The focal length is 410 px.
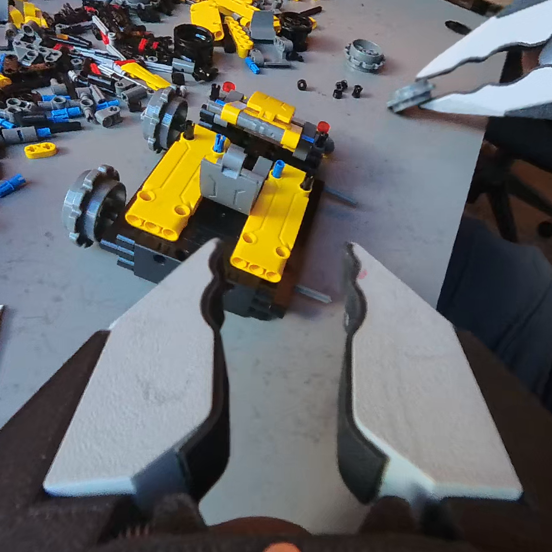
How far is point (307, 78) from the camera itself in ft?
1.15

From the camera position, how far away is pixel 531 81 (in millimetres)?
301

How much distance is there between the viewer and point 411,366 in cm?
8.3

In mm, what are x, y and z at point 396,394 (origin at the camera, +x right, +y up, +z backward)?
(23, -23, -77)

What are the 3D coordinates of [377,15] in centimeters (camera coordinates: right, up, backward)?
(11.6, 29.2, -46.3)

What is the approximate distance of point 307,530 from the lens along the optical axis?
0.494 feet

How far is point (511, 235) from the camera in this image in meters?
1.15

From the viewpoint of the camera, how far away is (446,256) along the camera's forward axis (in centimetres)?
25.2

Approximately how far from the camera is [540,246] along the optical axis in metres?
1.35

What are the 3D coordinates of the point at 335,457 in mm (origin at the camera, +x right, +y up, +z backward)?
(25, -76, -168)

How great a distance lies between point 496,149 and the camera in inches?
43.34

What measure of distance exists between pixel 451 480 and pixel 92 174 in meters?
0.18

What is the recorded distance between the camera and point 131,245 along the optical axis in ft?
0.59
